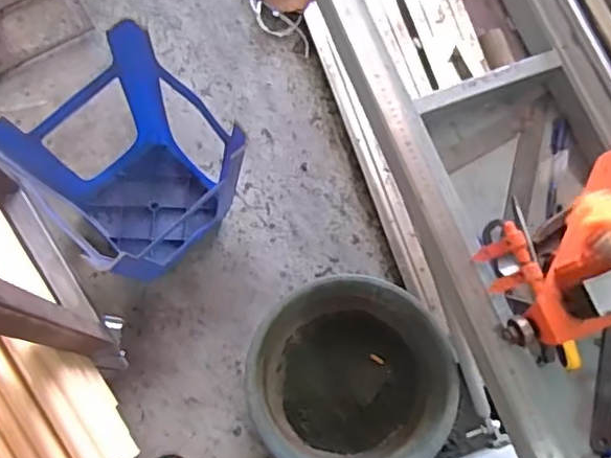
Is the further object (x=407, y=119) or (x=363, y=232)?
(x=363, y=232)

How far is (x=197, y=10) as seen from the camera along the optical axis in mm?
1528

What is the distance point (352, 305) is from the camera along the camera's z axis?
1.29 m

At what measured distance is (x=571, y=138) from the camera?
869 mm

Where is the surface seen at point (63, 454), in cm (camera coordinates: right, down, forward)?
(-29.3, 27.3, 73.1)

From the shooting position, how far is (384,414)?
4.390 ft

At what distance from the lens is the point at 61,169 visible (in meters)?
1.23

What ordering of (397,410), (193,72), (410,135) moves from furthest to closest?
(193,72), (397,410), (410,135)

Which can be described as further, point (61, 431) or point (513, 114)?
point (513, 114)

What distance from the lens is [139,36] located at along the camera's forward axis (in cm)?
106.5

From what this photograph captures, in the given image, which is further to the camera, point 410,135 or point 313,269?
point 313,269

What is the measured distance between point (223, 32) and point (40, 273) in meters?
0.80

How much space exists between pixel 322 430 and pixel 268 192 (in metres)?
0.53

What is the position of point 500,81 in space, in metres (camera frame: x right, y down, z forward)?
(0.247, -0.189, 0.834)

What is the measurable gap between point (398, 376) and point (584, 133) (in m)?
0.67

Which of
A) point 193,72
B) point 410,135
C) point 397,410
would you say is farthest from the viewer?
point 193,72

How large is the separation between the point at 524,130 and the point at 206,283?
2.533 feet

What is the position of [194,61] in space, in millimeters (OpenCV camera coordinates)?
(-272, -408, 1506)

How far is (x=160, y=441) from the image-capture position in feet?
4.20

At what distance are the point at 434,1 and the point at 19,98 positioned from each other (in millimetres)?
1025

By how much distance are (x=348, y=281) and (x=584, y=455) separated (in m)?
0.57

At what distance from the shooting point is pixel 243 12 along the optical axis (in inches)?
60.23

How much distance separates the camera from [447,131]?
0.87m
